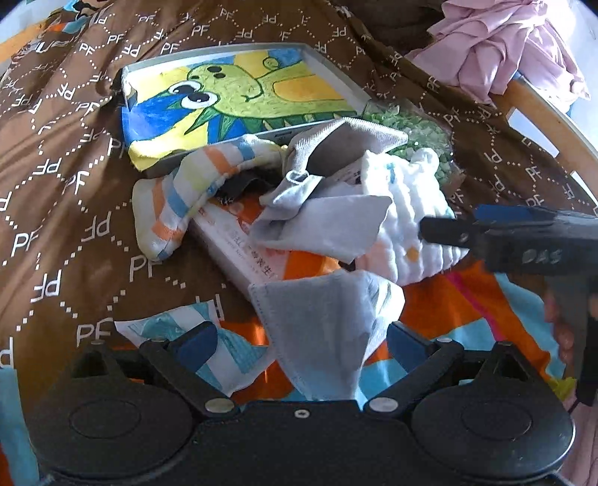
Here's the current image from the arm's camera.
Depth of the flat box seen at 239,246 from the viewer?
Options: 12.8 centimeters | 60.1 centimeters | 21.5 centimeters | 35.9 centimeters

21.5 centimeters

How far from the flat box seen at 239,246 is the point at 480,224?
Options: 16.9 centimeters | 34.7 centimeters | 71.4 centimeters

16.9 centimeters

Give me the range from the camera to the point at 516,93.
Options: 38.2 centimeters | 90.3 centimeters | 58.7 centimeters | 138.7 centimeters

38.2 centimeters

